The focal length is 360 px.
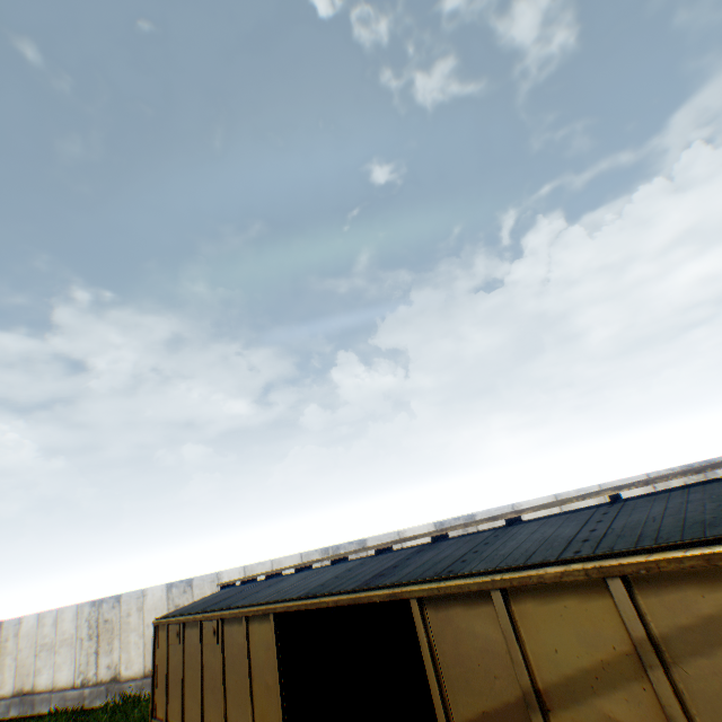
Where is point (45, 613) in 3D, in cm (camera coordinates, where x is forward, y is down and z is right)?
(1600, 1118, -1398)

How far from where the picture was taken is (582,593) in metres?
2.46

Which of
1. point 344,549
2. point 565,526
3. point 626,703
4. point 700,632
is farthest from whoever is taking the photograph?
point 344,549

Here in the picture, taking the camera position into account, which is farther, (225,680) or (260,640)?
(225,680)

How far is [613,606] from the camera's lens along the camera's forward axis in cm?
233

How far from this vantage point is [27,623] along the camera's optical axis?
16.2 meters

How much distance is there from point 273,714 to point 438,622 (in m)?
3.17

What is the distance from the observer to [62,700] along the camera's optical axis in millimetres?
14453

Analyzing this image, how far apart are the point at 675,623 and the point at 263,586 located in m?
6.51

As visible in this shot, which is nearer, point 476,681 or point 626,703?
point 626,703

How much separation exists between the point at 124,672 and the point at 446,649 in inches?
686

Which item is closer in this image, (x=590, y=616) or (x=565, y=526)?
(x=590, y=616)

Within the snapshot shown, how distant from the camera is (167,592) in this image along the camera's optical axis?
14.2 m

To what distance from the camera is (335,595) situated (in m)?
4.08

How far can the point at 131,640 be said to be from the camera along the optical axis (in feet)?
46.4

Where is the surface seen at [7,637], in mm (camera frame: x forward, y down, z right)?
(16375, 12563, -16042)

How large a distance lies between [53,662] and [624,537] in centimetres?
2249

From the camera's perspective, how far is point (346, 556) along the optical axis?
6.50 m

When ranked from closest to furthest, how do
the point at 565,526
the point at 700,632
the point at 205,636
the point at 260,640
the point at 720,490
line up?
the point at 700,632
the point at 720,490
the point at 565,526
the point at 260,640
the point at 205,636

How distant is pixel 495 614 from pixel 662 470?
10.1 meters

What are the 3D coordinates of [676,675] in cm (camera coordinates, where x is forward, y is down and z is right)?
(207, 181, 181)

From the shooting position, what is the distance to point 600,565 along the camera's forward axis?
7.70 ft

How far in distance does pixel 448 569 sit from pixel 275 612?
2.90 meters
